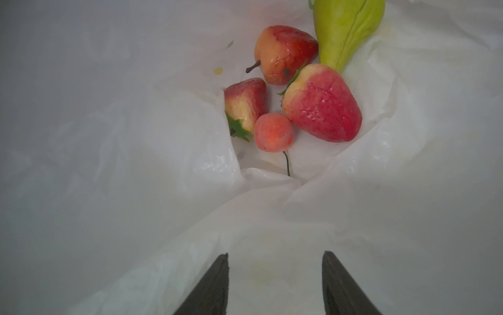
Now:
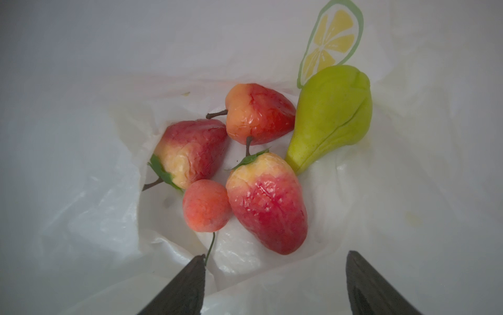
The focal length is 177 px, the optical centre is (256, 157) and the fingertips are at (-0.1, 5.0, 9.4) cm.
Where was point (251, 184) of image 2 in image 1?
[303, 88]
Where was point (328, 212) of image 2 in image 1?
[374, 96]
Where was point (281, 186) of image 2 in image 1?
[328, 77]
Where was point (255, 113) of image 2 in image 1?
[283, 45]
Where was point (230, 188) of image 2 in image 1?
[289, 102]
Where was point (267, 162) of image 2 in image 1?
[309, 68]
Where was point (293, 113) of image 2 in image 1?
[312, 38]
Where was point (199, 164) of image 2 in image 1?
[256, 105]
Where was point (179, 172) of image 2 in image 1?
[245, 115]
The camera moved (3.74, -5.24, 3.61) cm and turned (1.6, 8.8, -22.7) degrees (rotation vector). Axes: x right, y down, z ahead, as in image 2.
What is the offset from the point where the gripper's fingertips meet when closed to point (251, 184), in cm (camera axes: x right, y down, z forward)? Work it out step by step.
Same point in image 1: (303, 88)
Lens distortion: small, but non-square pixels can throw off triangulation
Estimated depth ≈ 13.2 cm
Right of the camera = (x - centre x) × depth / focal length = (251 - 256) × 13.2 / 177 = -0.4 cm
Down from the camera = (y - centre y) × depth / focal length = (184 - 157) × 13.2 / 177 = 2.0 cm
Offset = (right, down, depth) - fingertips = (-0.4, 2.0, 13.2) - (-0.1, 5.0, 9.4) = (-0.3, -3.0, 3.8) cm
Between the fingers? no
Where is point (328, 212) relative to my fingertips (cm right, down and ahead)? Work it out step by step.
Same point in image 1: (374, 96)
Lens distortion: small, but non-square pixels can throw off triangulation
Estimated depth ≈ 15.5 cm
Right of the camera ≈ 6.3 cm
Down from the camera ≈ 4.5 cm
Offset = (right, down, depth) - fingertips = (6.3, 4.5, 15.5) - (-0.1, 5.0, 9.4) = (6.4, -0.5, 6.1) cm
Between the fingers? no
